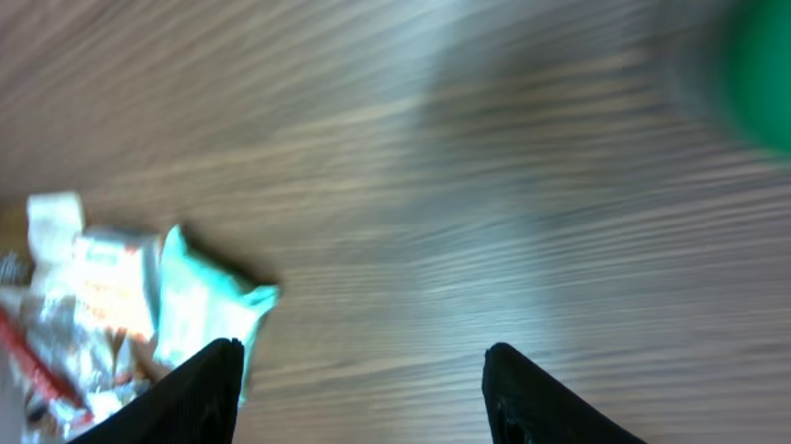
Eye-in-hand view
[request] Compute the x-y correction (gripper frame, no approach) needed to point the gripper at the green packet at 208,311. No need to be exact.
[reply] Left by 102 mm and down by 105 mm.
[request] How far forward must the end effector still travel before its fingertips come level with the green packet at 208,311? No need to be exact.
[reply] Roughly 149 mm.
